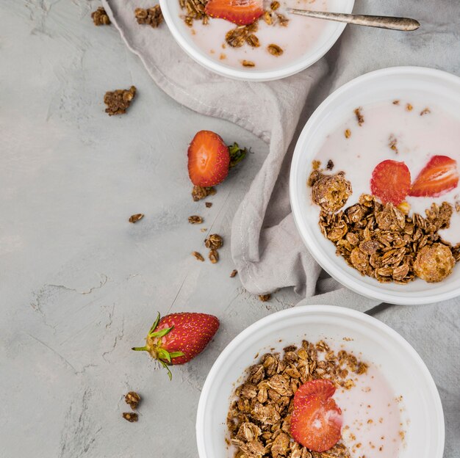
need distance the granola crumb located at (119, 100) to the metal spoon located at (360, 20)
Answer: Around 15.1 cm.
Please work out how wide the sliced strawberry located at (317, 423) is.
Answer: Around 2.8 cm.
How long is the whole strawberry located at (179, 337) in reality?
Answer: Around 5.0 cm.
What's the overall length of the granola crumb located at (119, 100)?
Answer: Around 2.3 cm.
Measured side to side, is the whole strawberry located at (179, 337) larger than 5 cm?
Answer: Nope.
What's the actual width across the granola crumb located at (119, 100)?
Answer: Around 1.5 cm.
